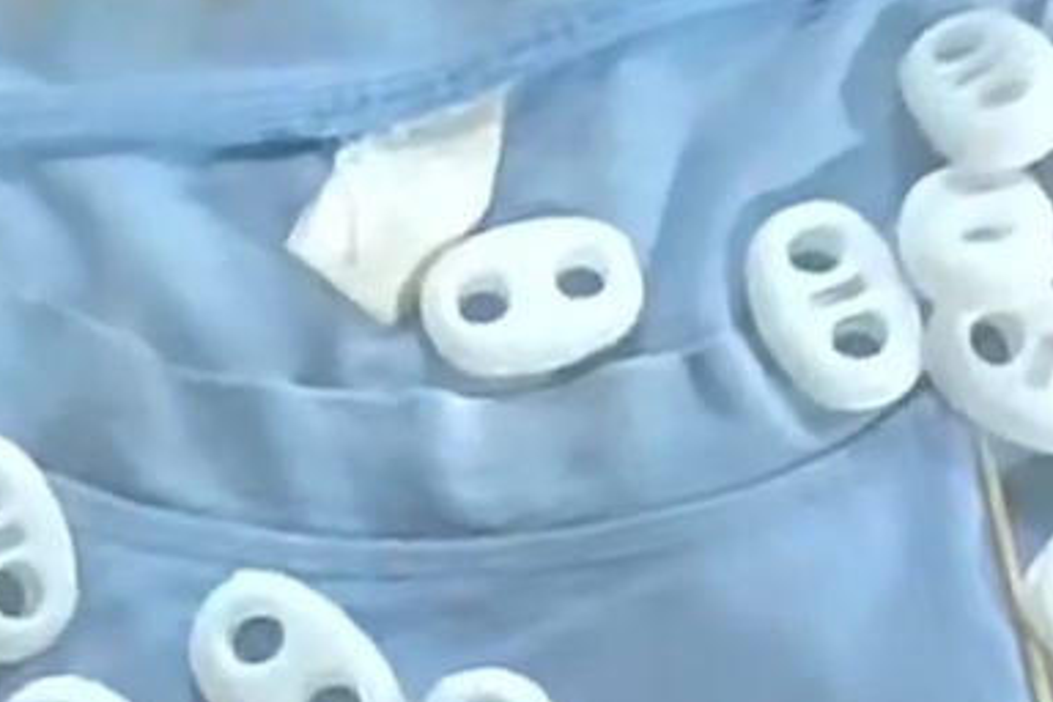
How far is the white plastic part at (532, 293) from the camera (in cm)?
21.2
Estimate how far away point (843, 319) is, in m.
0.206
